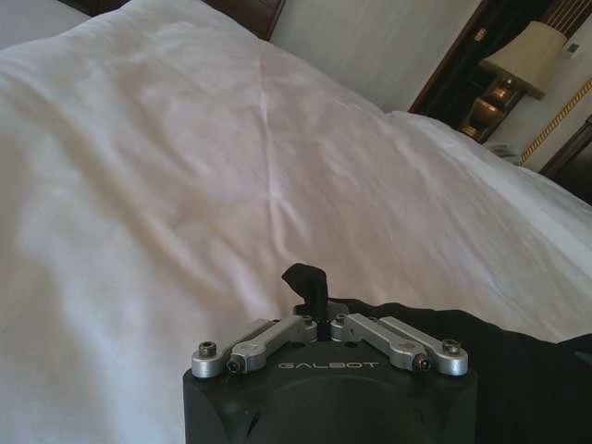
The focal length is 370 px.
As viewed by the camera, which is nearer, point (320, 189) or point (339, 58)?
point (320, 189)

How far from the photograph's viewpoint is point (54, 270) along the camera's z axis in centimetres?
19.0

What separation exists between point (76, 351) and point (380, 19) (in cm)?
356.4

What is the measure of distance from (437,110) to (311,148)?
3.36m

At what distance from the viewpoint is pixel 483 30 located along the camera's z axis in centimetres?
311.4

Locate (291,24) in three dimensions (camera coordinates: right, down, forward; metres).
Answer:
(-0.056, -1.704, 3.045)

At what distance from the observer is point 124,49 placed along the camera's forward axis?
1.744 feet

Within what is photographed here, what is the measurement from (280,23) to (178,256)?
10.767ft

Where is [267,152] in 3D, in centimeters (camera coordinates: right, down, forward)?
(-3.6, -9.0, 43.5)

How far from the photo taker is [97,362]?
0.17 m

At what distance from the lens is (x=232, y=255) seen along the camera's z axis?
26.5cm

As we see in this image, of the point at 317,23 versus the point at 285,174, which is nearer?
the point at 285,174

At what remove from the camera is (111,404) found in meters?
0.16

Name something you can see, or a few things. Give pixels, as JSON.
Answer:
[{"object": "shirt", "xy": [518, 371]}]

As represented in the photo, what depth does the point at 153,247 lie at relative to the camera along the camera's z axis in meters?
0.23

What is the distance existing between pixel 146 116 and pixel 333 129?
15.98 inches

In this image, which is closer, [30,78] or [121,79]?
[30,78]

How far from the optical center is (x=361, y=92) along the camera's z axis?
342.1 centimetres
